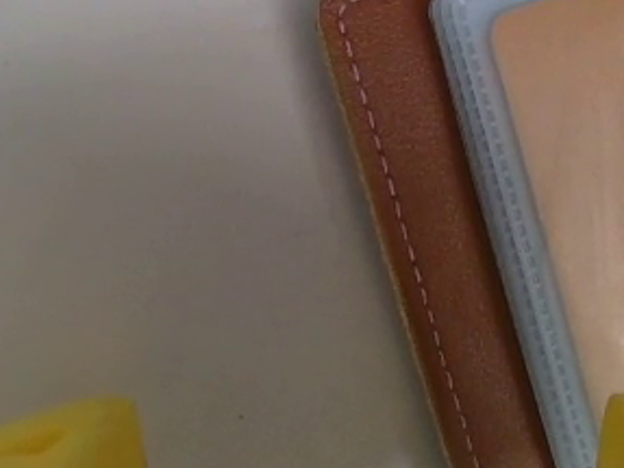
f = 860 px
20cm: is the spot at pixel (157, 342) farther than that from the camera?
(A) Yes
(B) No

B

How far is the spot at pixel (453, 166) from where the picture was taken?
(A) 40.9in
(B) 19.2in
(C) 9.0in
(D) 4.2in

D

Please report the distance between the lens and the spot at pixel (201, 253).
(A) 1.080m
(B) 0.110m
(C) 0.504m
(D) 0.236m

B

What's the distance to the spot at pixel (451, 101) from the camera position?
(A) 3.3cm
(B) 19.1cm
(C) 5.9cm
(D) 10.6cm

D

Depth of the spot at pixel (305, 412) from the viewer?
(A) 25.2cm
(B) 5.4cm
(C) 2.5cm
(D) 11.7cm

D

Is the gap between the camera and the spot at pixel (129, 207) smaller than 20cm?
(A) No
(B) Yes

B

